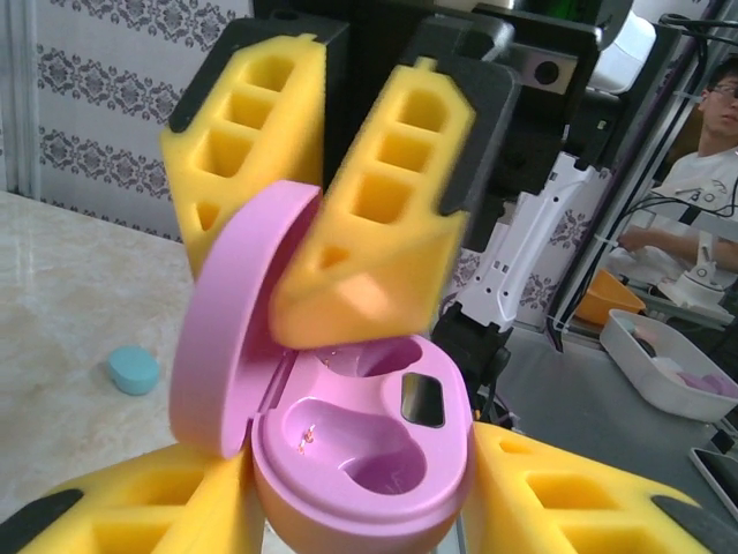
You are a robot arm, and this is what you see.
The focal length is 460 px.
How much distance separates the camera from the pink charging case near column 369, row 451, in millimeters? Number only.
83

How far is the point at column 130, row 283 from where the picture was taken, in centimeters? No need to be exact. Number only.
64

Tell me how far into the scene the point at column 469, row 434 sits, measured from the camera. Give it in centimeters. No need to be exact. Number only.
8

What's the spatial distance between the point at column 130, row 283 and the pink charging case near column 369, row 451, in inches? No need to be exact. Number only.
25

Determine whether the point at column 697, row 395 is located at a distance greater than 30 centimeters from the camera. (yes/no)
yes

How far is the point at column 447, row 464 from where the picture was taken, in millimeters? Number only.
74

